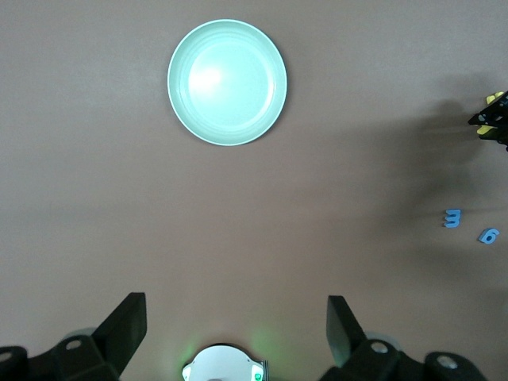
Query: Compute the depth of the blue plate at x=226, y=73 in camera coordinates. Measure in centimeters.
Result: 52.5 centimeters, roughly.
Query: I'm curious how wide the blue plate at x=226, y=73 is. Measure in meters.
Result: Around 0.198 meters, I'd say.
